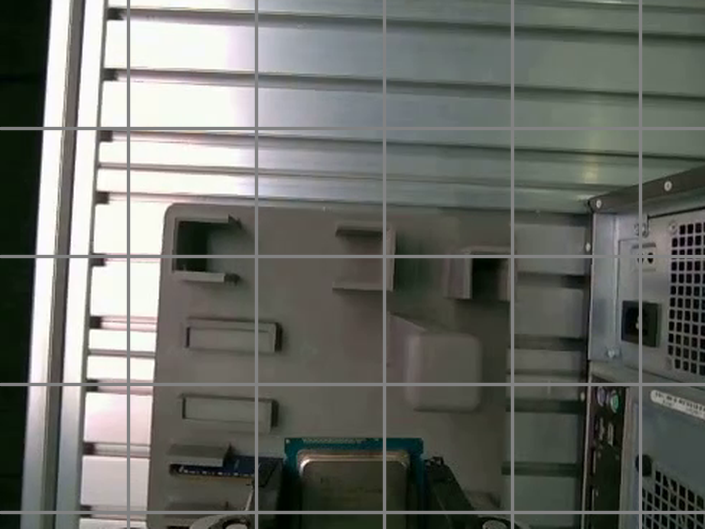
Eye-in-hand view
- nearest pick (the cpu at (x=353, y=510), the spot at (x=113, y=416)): The cpu at (x=353, y=510)
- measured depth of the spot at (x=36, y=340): 13.8 in
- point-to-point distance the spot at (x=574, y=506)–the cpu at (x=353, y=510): 10.8 in
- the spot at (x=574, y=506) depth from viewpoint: 14.4 in
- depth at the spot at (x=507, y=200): 14.5 in
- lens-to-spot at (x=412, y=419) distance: 14.0 in
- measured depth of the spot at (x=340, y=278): 14.0 in
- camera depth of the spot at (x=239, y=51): 14.2 in
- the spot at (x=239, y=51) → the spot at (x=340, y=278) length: 6.3 in
